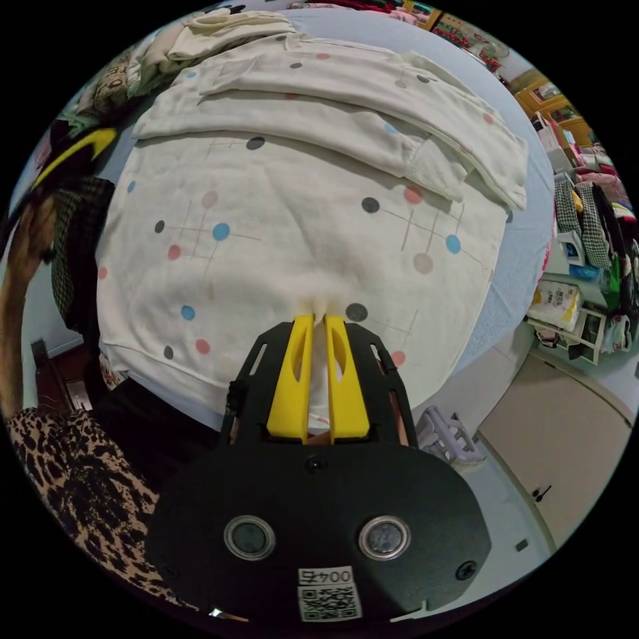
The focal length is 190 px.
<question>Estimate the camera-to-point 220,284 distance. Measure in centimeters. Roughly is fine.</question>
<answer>17</answer>
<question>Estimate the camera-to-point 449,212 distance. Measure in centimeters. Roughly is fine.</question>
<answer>14</answer>
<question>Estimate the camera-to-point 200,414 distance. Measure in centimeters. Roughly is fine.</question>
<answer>24</answer>
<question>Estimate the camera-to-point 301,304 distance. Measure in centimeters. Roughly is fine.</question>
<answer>17</answer>
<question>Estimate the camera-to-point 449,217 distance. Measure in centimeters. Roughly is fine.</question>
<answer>15</answer>
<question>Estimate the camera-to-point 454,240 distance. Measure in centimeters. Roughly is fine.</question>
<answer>15</answer>
